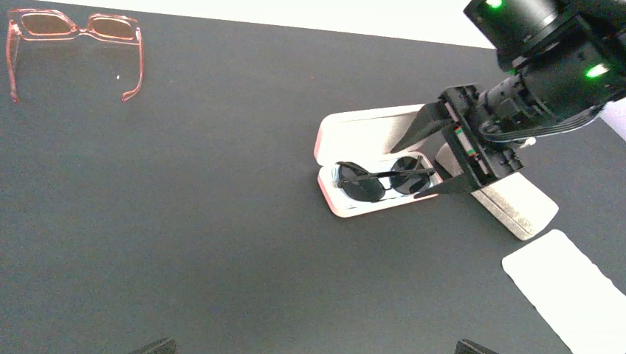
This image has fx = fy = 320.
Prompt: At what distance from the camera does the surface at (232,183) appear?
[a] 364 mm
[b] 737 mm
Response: [a] 364 mm

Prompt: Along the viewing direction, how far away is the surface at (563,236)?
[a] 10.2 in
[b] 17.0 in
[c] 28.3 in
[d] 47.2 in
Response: [b] 17.0 in

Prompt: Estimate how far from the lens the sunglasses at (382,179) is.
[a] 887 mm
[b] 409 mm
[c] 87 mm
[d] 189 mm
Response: [b] 409 mm

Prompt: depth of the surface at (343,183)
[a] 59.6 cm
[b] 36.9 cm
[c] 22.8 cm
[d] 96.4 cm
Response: [b] 36.9 cm

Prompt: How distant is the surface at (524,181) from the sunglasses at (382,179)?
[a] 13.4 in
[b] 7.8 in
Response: [b] 7.8 in

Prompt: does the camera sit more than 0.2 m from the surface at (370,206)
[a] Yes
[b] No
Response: [a] Yes

